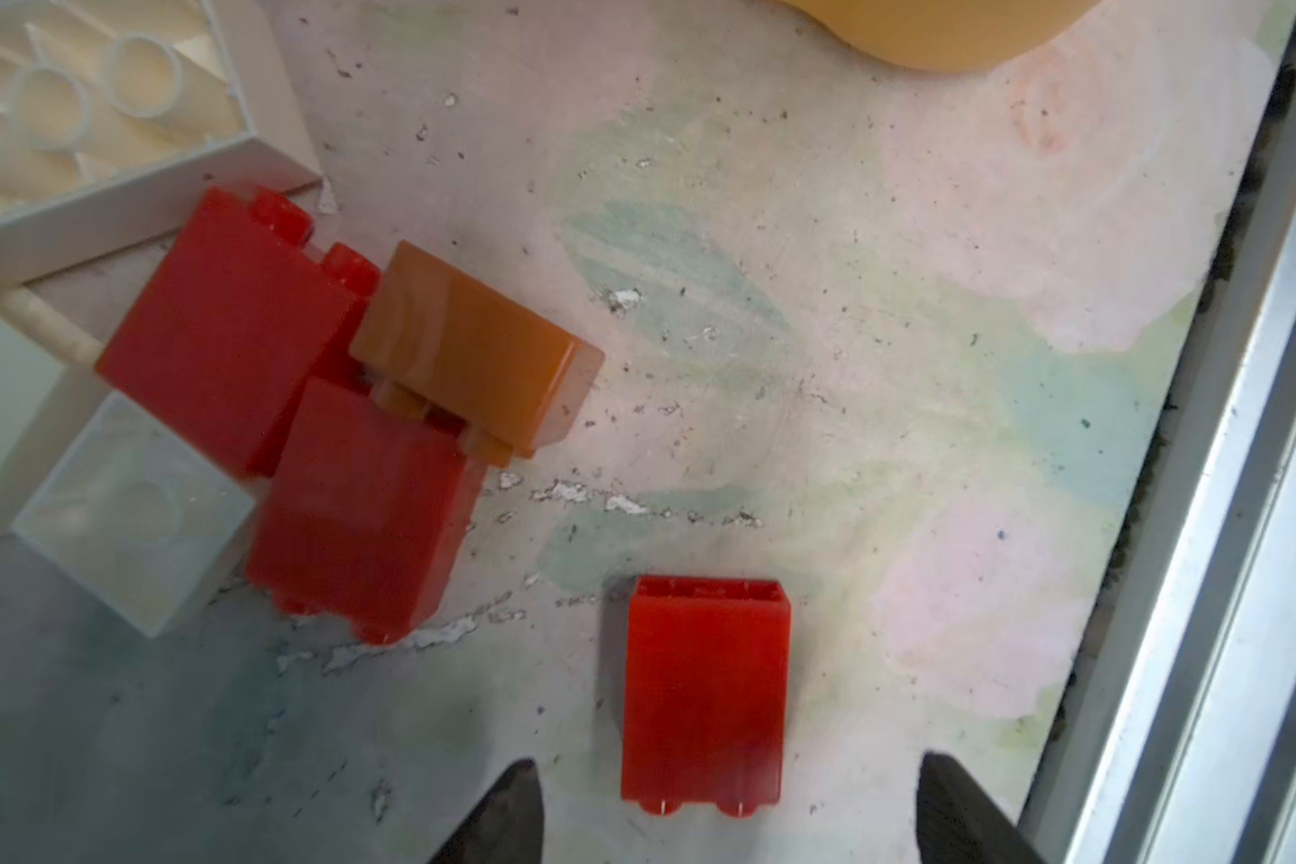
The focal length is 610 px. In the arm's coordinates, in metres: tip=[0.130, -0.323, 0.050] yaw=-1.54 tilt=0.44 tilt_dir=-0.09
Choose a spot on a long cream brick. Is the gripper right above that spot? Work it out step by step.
Long cream brick: pixel (72, 96)
Spot straight below the gripper: (716, 708)
Offset right in the image: about -0.111 m
Offset up in the image: about 0.105 m
Image right, in the arm's axes = (cos(yaw), sin(yaw)) = (cos(-1.54), sin(-1.54)) = (0.031, -1.000)
Image up, in the arm's axes = (-sin(yaw), cos(yaw)) = (1.000, 0.031)
Move = offset right * image right + offset up * image up = -0.111 * (0.031, -1.000) + 0.105 * (1.000, 0.031) = (0.102, 0.114) m
New position = tip + move = (0.130, -0.323) + (0.102, 0.114) = (0.232, -0.209) m
Length of the move = sqrt(0.102^2 + 0.114^2) = 0.153 m
Lined up (within 0.02 m)? 0.153 >= 0.02, so no
